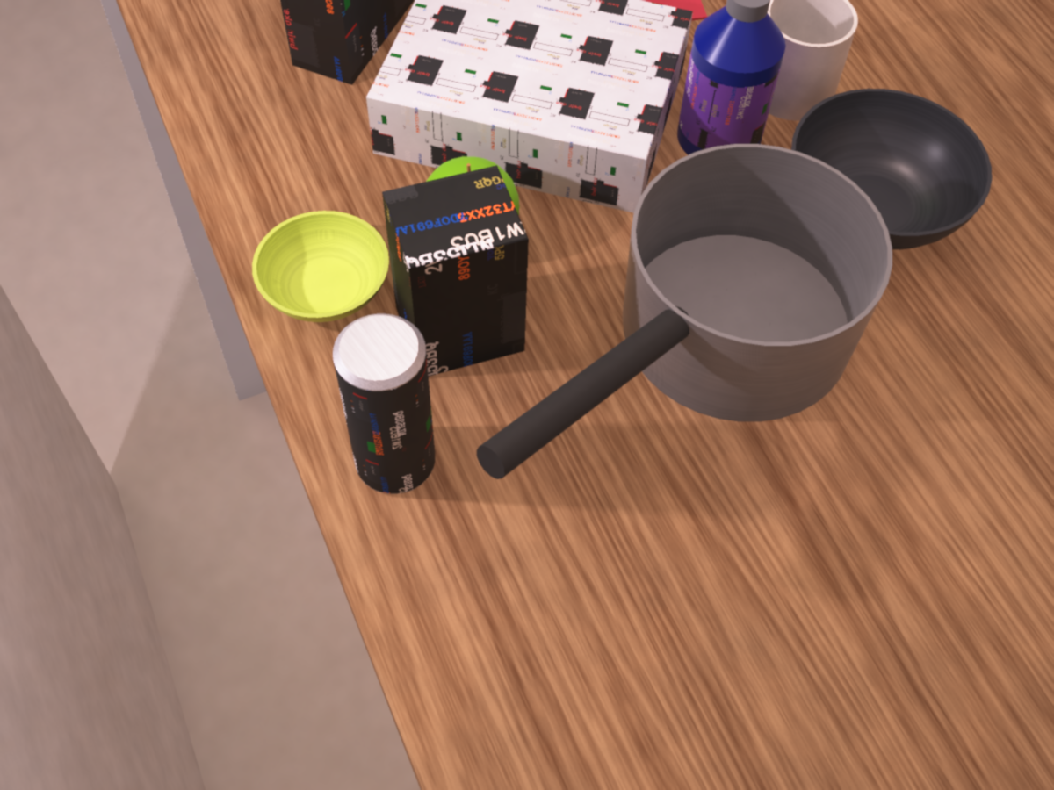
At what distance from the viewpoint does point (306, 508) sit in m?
1.775

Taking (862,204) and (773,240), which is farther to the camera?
(773,240)

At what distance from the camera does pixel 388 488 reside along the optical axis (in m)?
0.768

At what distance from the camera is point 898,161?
36.76 inches

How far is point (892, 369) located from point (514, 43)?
37.8cm

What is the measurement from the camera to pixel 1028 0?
105.4cm

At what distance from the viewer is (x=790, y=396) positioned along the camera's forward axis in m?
0.791

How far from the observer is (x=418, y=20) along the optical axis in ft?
3.062

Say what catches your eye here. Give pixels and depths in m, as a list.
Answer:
- bowl (901,160): 0.933 m
- box (534,90): 0.895 m

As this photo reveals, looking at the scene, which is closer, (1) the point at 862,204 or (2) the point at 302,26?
(1) the point at 862,204

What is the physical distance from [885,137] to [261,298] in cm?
49.6

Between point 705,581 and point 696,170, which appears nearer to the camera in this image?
point 705,581

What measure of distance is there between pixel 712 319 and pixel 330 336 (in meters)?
0.273

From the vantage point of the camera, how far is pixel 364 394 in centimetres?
67.4

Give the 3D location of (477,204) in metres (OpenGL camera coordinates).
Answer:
(-0.031, 0.120, -0.750)

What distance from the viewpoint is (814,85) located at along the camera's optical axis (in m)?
0.937

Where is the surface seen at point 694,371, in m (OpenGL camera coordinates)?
(0.110, 0.015, -0.781)

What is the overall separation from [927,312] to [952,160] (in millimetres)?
131
